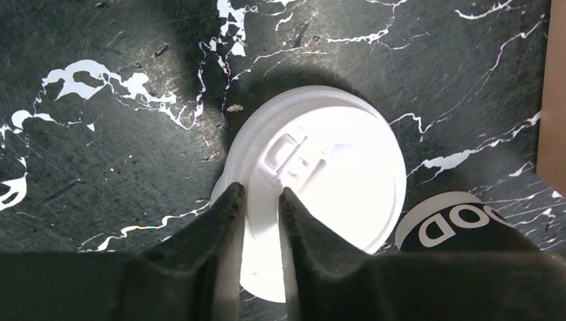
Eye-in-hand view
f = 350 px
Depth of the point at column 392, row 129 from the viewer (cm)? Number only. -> 18.6
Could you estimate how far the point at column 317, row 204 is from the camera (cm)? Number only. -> 15.9
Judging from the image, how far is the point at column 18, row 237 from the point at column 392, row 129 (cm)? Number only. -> 20.8
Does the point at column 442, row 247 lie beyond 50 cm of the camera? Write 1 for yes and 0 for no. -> 0
